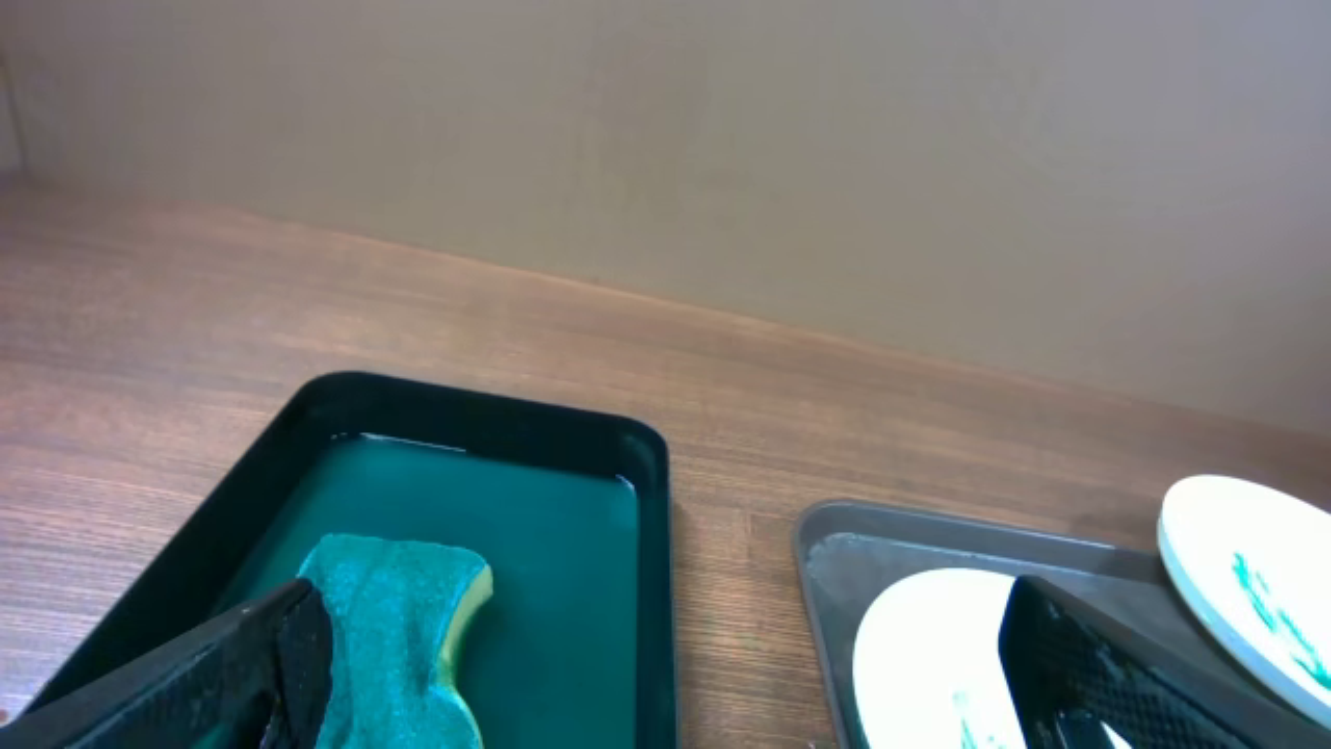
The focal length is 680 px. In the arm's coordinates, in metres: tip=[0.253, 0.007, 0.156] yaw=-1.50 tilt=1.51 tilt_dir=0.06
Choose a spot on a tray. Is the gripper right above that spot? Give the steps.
Tray: pixel (396, 458)
Going straight down, the gripper lands: below the image
Offset right in the image: about -0.108 m
Offset up in the image: about 0.218 m
Image right, in the arm's axes = (cos(yaw), sin(yaw)) = (cos(-1.50), sin(-1.50)) = (0.071, -0.997)
Image up, in the arm's axes = (-sin(yaw), cos(yaw)) = (0.997, 0.071)
Move = offset right * image right + offset up * image up = -0.108 * (0.071, -0.997) + 0.218 * (0.997, 0.071) = (0.210, 0.123) m
Goal = tip + move = (0.253, 0.007) + (0.210, 0.123) = (0.463, 0.130) m
Length of the move = sqrt(0.210^2 + 0.123^2) = 0.243 m
Lined up (within 0.02 m)? 0.243 >= 0.02, so no
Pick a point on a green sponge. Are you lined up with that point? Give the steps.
Green sponge: pixel (404, 589)
Going straight down, the gripper lands: below the image
Offset right in the image: about -0.069 m
Offset up in the image: about 0.112 m
Image right, in the arm's axes = (cos(yaw), sin(yaw)) = (cos(-1.50), sin(-1.50)) = (0.071, -0.997)
Image up, in the arm's axes = (-sin(yaw), cos(yaw)) = (0.997, 0.071)
Move = offset right * image right + offset up * image up = -0.069 * (0.071, -0.997) + 0.112 * (0.997, 0.071) = (0.107, 0.077) m
Goal = tip + move = (0.253, 0.007) + (0.107, 0.077) = (0.360, 0.084) m
Length of the move = sqrt(0.107^2 + 0.077^2) = 0.132 m
Lined up (within 0.02 m)? 0.132 >= 0.02, so no
